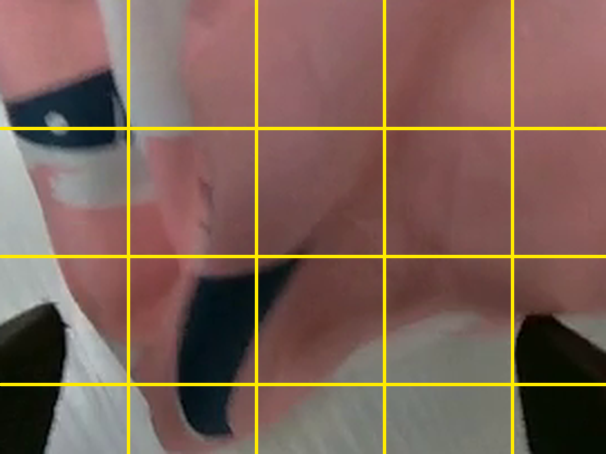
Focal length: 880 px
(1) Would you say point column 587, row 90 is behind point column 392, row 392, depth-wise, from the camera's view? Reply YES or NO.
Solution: NO
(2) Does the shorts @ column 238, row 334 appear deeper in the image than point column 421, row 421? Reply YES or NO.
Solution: NO
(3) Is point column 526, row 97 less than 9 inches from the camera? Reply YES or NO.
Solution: YES
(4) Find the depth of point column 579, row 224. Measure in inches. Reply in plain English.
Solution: Around 6.0 inches.
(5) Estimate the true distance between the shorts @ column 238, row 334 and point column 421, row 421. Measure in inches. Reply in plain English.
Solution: The distance is about 1.8 inches.
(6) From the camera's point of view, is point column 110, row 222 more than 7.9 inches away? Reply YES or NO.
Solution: NO
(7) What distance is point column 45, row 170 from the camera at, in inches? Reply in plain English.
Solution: Looks like 5.9 inches.
